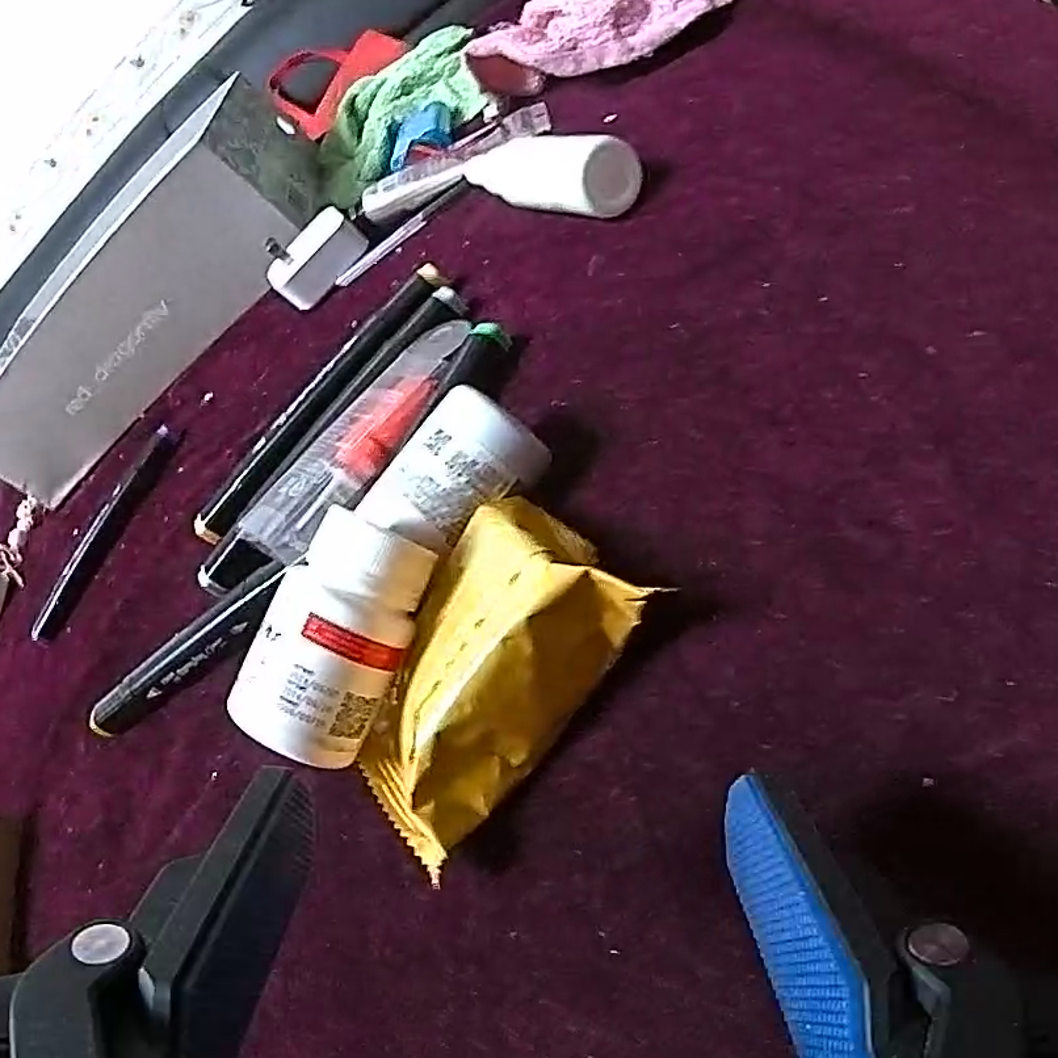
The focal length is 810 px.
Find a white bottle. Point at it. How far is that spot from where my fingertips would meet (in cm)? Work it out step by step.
Where the fingertips would meet: at (522, 805), depth ≈ 12.9 cm
White bottle: at (340, 622), depth ≈ 17.2 cm
Ahead = object depth − fingertip depth = 17.2 − 12.9 = 4.3 cm
Right of the fingertips ≈ -3.9 cm
Down from the fingertips ≈ -2.8 cm
Total distance = √(ahead² + right² + down²) = √(4.3² + (-3.9)² + (-2.8)²) = 6.4 cm
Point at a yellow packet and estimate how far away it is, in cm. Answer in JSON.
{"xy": [523, 622], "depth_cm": 15.9}
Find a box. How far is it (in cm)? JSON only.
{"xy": [172, 261], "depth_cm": 40.0}
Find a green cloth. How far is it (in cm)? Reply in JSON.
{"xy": [427, 71], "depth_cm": 42.2}
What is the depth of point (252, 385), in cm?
38.5
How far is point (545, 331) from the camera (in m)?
0.256
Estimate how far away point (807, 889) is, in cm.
8.0
